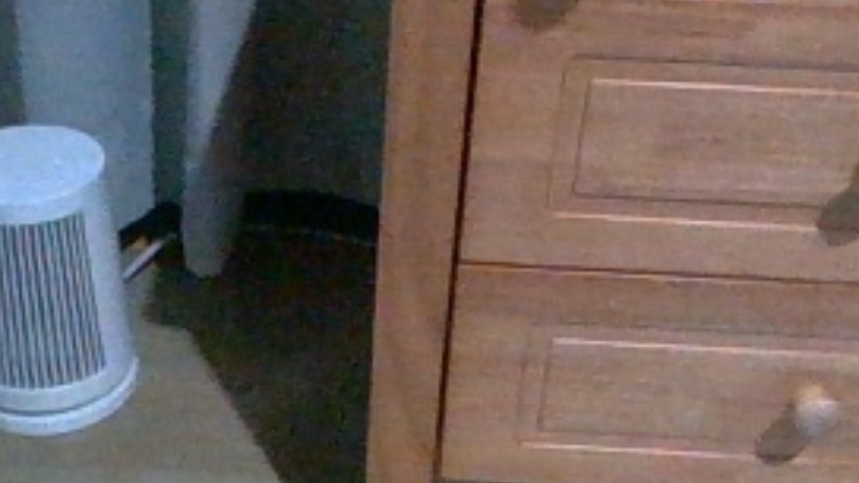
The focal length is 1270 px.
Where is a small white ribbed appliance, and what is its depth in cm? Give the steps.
Position in the image: (42, 307)
Edges: (8, 127), (59, 429)
Size in the image = √((59 - 8)² + (429 - 127)²) = 306 px
Physical size ≈ 21.6 cm
Distance from the camera = focal length · physical size / size in the image = 1270 · 21.6 / 306 = 89.6 cm
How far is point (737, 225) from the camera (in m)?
0.60
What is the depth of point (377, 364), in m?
0.67
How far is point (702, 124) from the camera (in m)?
0.57
